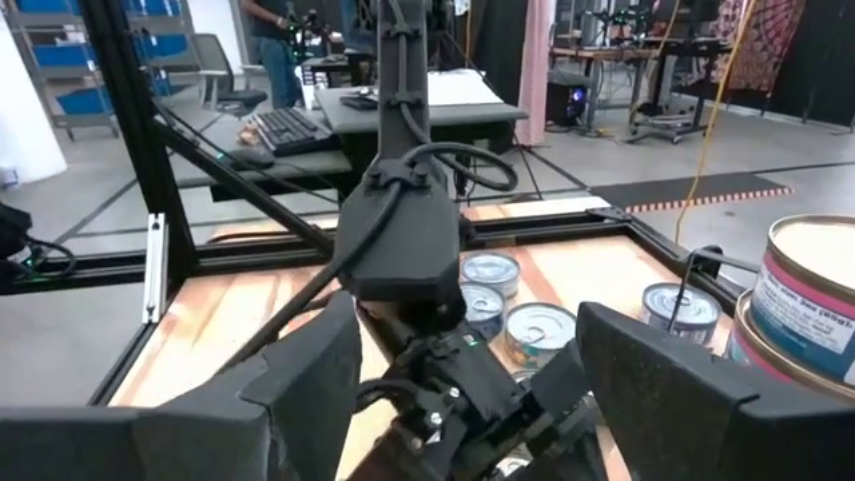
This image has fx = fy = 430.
When the gold-lidded tin at (803, 301) and the silver-lidded tin at (485, 299) are compared by distance to the fingertips, the closer is the gold-lidded tin.
